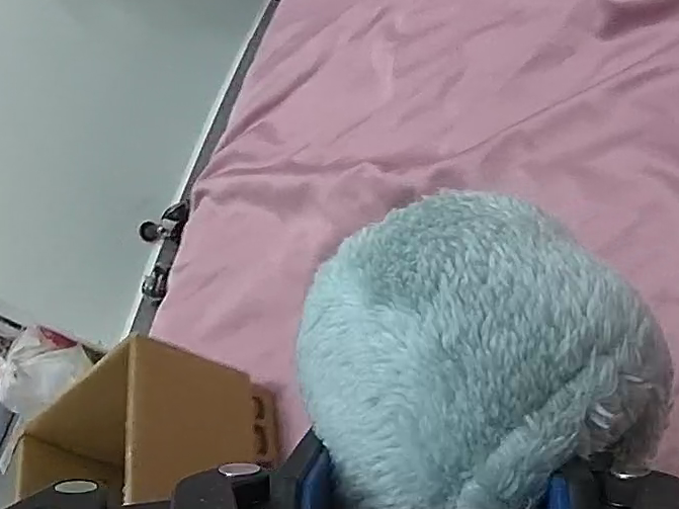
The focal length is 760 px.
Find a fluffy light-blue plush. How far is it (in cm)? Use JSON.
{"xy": [479, 389], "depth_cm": 11.1}
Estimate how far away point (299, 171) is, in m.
0.456
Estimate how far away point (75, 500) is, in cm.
8.3
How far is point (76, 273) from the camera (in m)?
1.315
